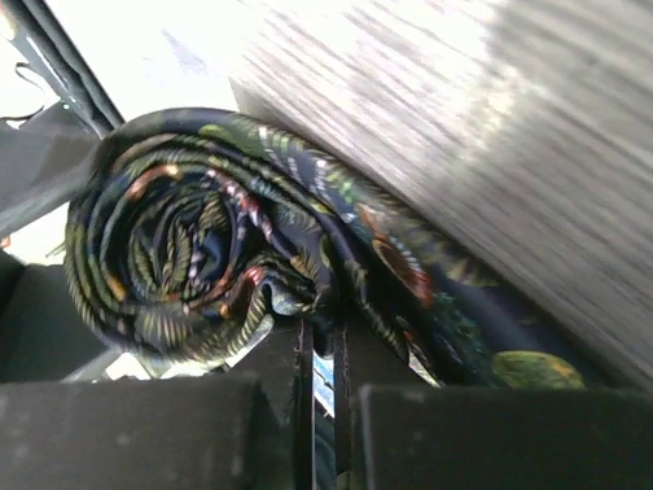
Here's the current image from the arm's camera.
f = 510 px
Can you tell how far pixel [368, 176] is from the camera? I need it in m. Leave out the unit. 0.096
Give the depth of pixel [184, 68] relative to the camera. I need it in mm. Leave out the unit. 146
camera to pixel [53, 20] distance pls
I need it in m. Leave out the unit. 0.283
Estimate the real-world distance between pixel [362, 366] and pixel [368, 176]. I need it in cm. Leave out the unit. 3.5
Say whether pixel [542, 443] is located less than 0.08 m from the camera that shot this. Yep.
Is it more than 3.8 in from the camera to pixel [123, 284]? Yep.
